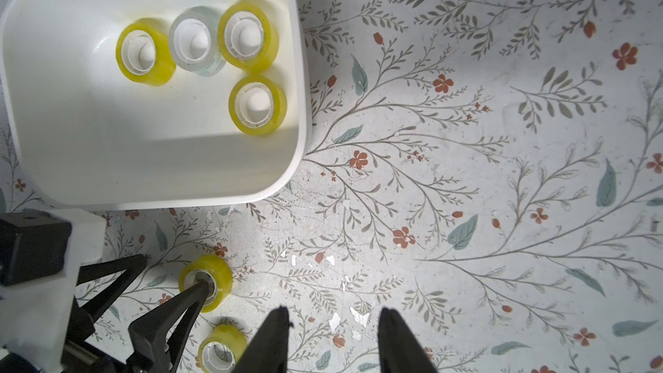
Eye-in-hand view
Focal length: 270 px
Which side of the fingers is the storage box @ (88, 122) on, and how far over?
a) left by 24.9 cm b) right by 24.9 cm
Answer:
a) left by 24.9 cm
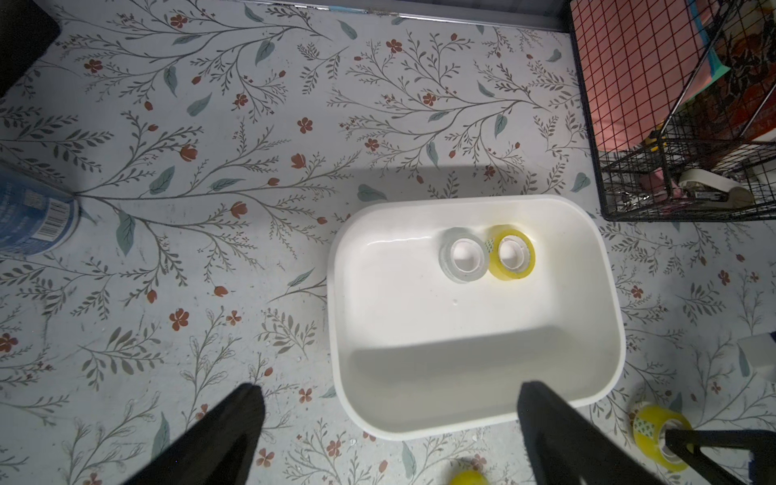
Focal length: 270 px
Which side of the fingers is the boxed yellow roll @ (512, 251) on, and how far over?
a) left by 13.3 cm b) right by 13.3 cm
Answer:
b) right by 13.3 cm
